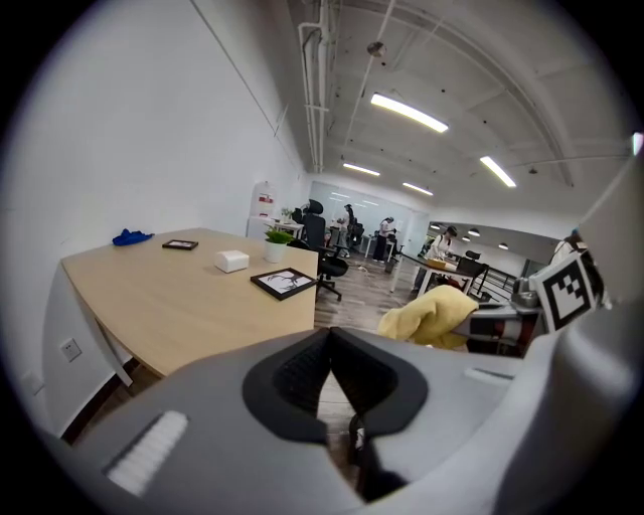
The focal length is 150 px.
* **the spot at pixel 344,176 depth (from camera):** 16 feet
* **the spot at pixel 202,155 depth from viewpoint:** 3 feet
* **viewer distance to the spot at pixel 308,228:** 6 feet
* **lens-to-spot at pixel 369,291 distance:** 8 feet
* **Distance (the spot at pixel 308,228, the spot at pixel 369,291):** 5 feet
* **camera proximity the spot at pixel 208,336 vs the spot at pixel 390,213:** The spot at pixel 208,336
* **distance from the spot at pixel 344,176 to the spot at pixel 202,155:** 16 feet
